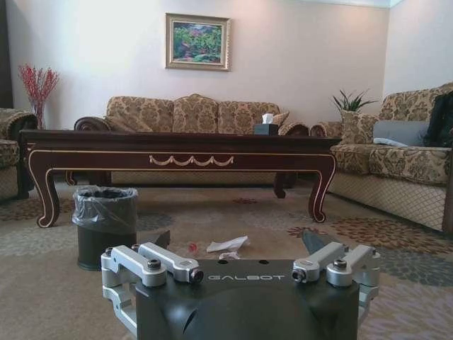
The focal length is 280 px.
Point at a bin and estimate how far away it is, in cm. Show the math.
Position in the image: (107, 223)
Edge pixels: (76, 227), (135, 229)
Span in the image = √((135 − 76)² + (229 − 227)²) = 59 px
Real span ≈ 20.6 cm
Distance from the camera = focal length × real span / span in the image = 280 × 20.6 / 59 = 97.8 cm
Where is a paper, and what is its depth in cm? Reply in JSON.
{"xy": [226, 245], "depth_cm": 116.9}
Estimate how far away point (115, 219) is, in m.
0.989
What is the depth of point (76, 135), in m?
1.372
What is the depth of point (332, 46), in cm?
364.9
